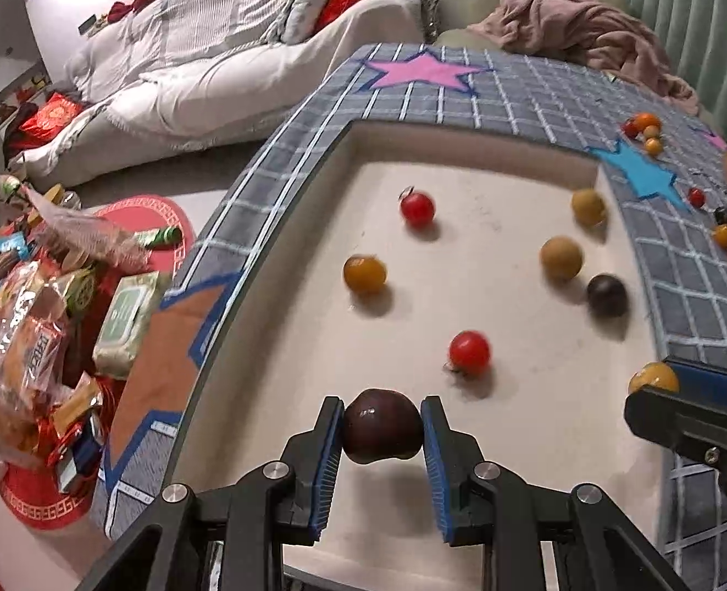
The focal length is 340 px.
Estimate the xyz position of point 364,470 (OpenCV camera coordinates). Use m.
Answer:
(0.000, 0.076, 0.134)

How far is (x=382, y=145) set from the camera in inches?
10.32

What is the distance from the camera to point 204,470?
0.420 ft

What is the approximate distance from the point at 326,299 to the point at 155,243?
1.702 feet

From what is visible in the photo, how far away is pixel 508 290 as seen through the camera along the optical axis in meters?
0.179

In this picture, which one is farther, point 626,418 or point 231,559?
point 626,418

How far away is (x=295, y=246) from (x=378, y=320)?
0.069m

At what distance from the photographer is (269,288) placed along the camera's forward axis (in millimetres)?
178

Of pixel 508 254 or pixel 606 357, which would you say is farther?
pixel 508 254

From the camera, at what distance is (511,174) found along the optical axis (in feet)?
0.787

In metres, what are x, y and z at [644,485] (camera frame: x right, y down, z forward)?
(0.127, 0.084, 0.095)

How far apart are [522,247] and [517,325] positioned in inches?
2.33

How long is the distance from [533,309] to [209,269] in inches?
7.95

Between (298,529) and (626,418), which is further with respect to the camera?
(626,418)

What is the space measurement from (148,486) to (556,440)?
20.9cm

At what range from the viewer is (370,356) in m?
0.166

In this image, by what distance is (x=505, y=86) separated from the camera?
367mm

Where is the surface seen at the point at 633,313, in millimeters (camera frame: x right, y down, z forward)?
(150, 7, 146)

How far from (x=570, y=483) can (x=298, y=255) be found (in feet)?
0.635

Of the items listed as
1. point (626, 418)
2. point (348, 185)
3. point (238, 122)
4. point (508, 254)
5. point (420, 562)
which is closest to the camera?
point (626, 418)

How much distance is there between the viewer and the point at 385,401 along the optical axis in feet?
0.358

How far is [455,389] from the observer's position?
0.150 m

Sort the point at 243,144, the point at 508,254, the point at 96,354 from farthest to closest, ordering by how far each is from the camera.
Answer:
the point at 243,144, the point at 96,354, the point at 508,254
